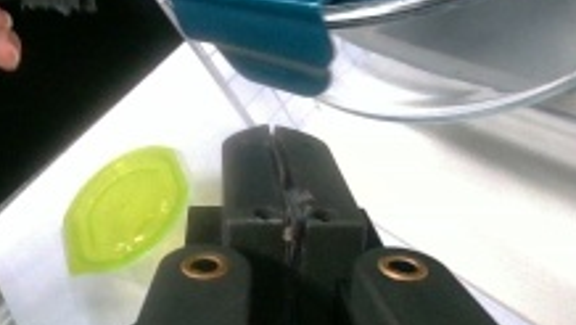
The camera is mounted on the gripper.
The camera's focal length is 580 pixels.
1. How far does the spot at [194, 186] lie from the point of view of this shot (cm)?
It's 48.0 centimeters away.
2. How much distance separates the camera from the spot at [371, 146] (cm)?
The spot at [371, 146] sits about 41.3 centimeters away.
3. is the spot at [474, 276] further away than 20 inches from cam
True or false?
false
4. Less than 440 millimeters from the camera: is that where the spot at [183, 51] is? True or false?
false
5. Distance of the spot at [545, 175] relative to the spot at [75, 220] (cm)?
About 31.5 centimeters, straight-line.
